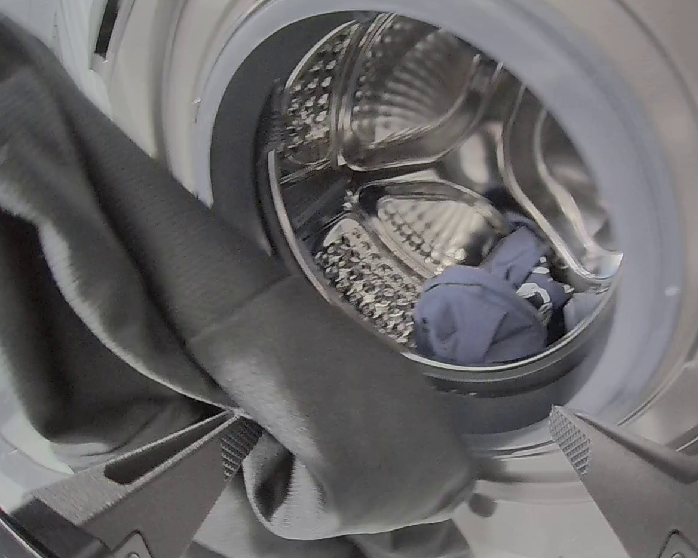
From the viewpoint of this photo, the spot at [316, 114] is 17.4 in away.
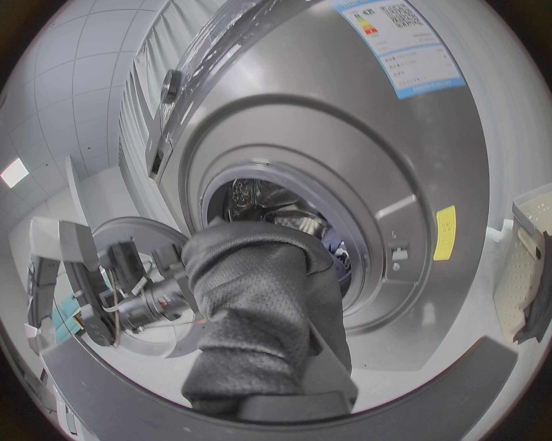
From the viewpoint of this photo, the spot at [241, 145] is 6.6 in away.
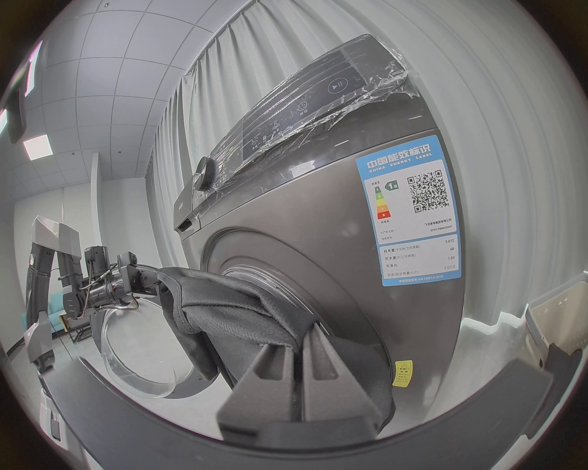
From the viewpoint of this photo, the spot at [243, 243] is 9.3 in away.
